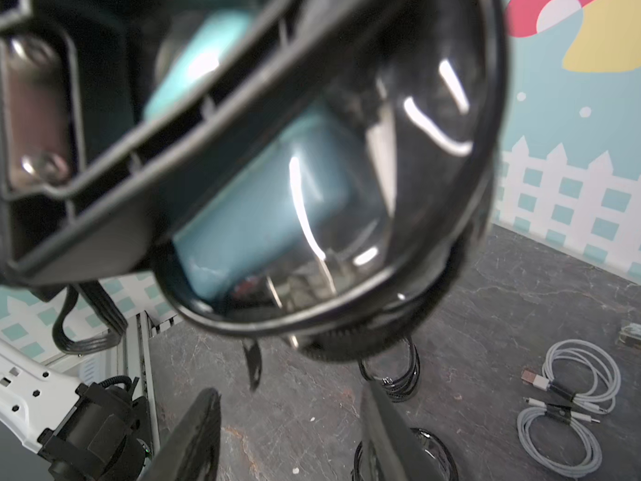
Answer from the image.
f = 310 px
1. Which of the spot at pixel (x=539, y=231) and the spot at pixel (x=35, y=432) is at the front, depth-wise? Return JSON.
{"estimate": "spot at pixel (x=35, y=432)"}
2. What depth would a depth sensor at the camera report for the spot at pixel (x=455, y=470) in inches? Return JSON.
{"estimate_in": 13.7}
3. Can you tell if the spot at pixel (x=481, y=289) is more than 40 in away from the camera? Return JSON.
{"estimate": false}
4. Does the spot at pixel (x=252, y=433) sit beyond the 10 in mark from the camera? Return JSON.
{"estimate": true}
